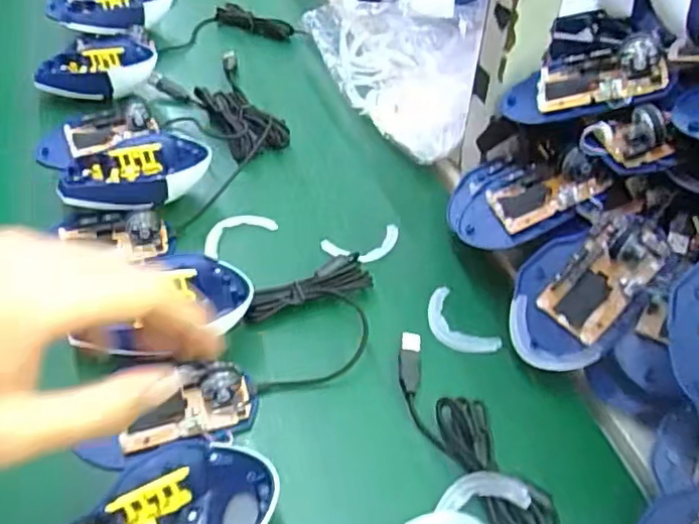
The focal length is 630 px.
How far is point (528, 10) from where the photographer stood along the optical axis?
42.4cm

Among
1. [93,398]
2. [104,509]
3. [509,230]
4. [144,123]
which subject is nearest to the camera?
[93,398]

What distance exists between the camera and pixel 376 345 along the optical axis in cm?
43.1

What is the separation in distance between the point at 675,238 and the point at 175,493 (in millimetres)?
336

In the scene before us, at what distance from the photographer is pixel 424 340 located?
43.8cm

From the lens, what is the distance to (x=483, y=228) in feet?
1.48

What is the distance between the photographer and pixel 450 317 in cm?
45.2

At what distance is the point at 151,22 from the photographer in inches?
27.10

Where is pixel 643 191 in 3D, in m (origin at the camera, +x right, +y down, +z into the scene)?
(0.195, -0.047, 0.418)

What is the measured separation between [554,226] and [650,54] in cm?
12.1

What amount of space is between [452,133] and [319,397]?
0.866ft

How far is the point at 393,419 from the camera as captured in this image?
0.40m

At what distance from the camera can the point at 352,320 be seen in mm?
455

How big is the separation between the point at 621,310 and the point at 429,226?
0.18 meters

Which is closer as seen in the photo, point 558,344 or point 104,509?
point 104,509

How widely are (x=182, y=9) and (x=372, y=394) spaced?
2.013 feet

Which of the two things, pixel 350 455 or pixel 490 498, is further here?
pixel 350 455

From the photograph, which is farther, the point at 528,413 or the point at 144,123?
the point at 144,123

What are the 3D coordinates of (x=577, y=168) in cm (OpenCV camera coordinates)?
(15.5, -6.3, 42.7)

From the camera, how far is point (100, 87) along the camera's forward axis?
605 mm

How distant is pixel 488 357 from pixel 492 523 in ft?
0.38

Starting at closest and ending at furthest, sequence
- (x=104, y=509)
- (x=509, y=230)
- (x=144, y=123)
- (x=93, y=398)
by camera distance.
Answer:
(x=93, y=398) < (x=104, y=509) < (x=509, y=230) < (x=144, y=123)

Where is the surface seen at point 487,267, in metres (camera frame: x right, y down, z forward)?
(0.109, 0.004, 0.493)
